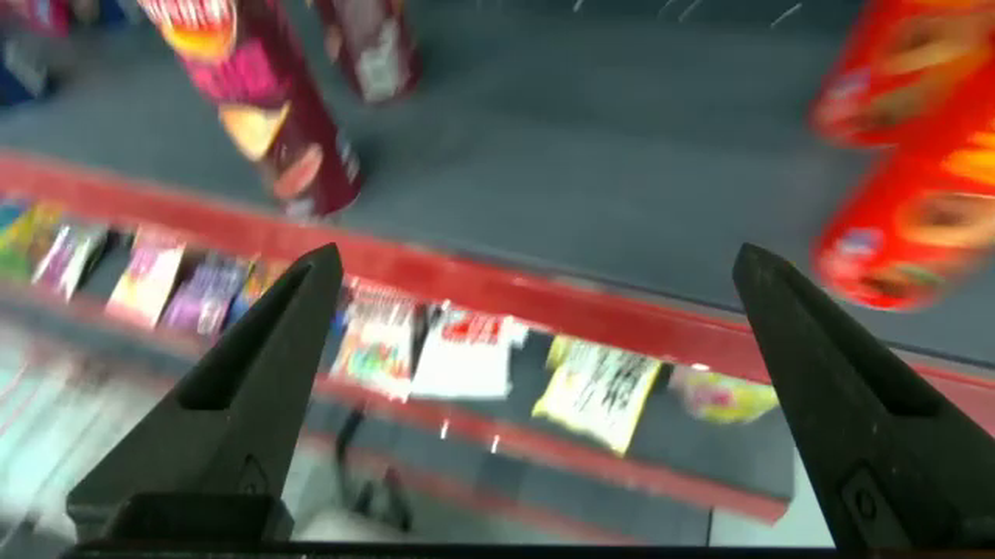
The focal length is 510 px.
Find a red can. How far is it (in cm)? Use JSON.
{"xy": [229, 38], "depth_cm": 23.3}
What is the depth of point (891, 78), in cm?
31.5
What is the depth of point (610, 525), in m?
0.999
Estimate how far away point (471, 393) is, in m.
0.718
